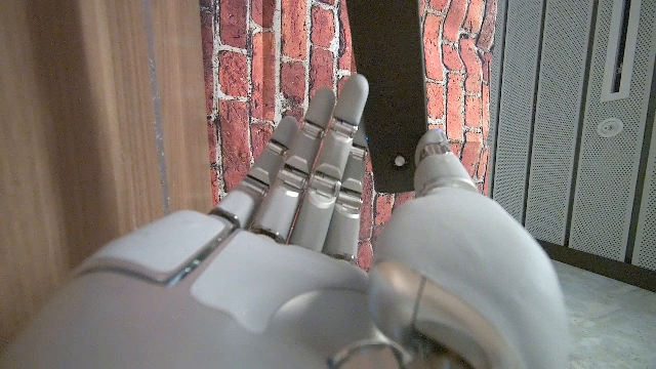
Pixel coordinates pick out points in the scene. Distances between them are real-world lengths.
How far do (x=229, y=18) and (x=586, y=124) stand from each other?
1509 millimetres

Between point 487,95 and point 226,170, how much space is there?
2.570ft

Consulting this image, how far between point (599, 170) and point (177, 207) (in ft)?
5.151

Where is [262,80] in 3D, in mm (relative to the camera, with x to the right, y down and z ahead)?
(-158, -237, 521)

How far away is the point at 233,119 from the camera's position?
1.634 ft

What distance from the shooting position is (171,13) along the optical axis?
0.955 feet

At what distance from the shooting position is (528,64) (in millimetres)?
1259

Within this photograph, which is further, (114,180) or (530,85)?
(530,85)

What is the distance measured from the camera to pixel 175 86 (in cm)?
29.4

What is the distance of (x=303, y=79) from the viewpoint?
1.810ft

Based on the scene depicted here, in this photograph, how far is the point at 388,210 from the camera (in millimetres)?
693

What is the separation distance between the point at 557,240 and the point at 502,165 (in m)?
0.457

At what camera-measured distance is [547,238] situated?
119.3 cm

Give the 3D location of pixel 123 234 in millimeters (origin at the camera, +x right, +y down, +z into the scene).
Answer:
(-154, 28, 168)

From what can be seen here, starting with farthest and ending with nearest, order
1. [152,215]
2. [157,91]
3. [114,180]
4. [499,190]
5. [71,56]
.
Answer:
1. [499,190]
2. [157,91]
3. [152,215]
4. [114,180]
5. [71,56]

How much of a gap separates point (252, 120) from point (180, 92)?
21.1 cm

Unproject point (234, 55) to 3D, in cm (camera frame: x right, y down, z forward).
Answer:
(-20.9, -27.0, 48.7)

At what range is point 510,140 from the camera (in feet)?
4.436

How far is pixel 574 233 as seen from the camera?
1.094 m

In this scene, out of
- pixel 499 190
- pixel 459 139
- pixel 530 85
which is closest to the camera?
pixel 459 139

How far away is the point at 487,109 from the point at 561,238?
913 mm

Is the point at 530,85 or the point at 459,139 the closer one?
the point at 459,139

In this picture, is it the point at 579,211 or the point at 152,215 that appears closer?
the point at 152,215
